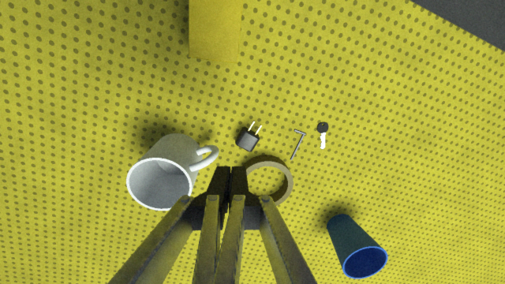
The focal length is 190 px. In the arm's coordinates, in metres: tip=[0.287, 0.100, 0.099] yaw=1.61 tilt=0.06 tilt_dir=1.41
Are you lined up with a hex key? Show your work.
Hex key: pixel (299, 142)
Going straight down, the gripper lands at: (232, 119)
Offset right in the image ≈ 0.110 m
Offset up in the image ≈ -0.037 m
Image right, in the arm's axes = (cos(yaw), sin(yaw)) = (cos(1.61), sin(1.61)) = (-0.039, 0.999)
Image up, in the arm's axes = (-sin(yaw), cos(yaw)) = (-0.999, -0.039)
Move = offset right * image right + offset up * image up = 0.110 * (-0.039, 0.999) + (-0.037) * (-0.999, -0.039) = (0.033, 0.111) m
New position = tip + move = (0.287, 0.100) + (0.033, 0.111) = (0.320, 0.211) m
Length of the move = sqrt(0.033^2 + 0.111^2) = 0.116 m
Lined up (within 0.02 m)? 0.116 >= 0.02, so no
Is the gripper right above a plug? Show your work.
Plug: pixel (248, 138)
Going straight down, the gripper lands at: (232, 119)
Offset right in the image ≈ 0.023 m
Offset up in the image ≈ -0.023 m
Image right, in the arm's axes = (cos(yaw), sin(yaw)) = (cos(1.61), sin(1.61)) = (-0.039, 0.999)
Image up, in the arm's axes = (-sin(yaw), cos(yaw)) = (-0.999, -0.039)
Move = offset right * image right + offset up * image up = 0.023 * (-0.039, 0.999) + (-0.023) * (-0.999, -0.039) = (0.022, 0.024) m
New position = tip + move = (0.287, 0.100) + (0.022, 0.024) = (0.309, 0.124) m
Length of the move = sqrt(0.022^2 + 0.024^2) = 0.033 m
Lined up (within 0.02 m)? 0.033 >= 0.02, so no
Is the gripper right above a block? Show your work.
Block: pixel (215, 29)
Going straight down, the gripper lands at: (232, 119)
Offset right in the image ≈ -0.016 m
Offset up in the image ≈ 0.111 m
Image right, in the arm's axes = (cos(yaw), sin(yaw)) = (cos(1.61), sin(1.61)) = (-0.039, 0.999)
Image up, in the arm's axes = (-sin(yaw), cos(yaw)) = (-0.999, -0.039)
Move = offset right * image right + offset up * image up = -0.016 * (-0.039, 0.999) + 0.111 * (-0.999, -0.039) = (-0.110, -0.020) m
New position = tip + move = (0.287, 0.100) + (-0.110, -0.020) = (0.177, 0.080) m
Length of the move = sqrt((-0.110)^2 + (-0.020)^2) = 0.112 m
Lined up (within 0.02 m)? 0.112 >= 0.02, so no
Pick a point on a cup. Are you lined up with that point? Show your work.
Cup: pixel (353, 242)
Going straight down, the gripper lands at: (232, 119)
Offset right in the image ≈ 0.201 m
Offset up in the image ≈ -0.194 m
Image right, in the arm's axes = (cos(yaw), sin(yaw)) = (cos(1.61), sin(1.61)) = (-0.039, 0.999)
Image up, in the arm's axes = (-sin(yaw), cos(yaw)) = (-0.999, -0.039)
Move = offset right * image right + offset up * image up = 0.201 * (-0.039, 0.999) + (-0.194) * (-0.999, -0.039) = (0.186, 0.208) m
New position = tip + move = (0.287, 0.100) + (0.186, 0.208) = (0.473, 0.308) m
Length of the move = sqrt(0.186^2 + 0.208^2) = 0.279 m
Lined up (within 0.02 m)? 0.279 >= 0.02, so no
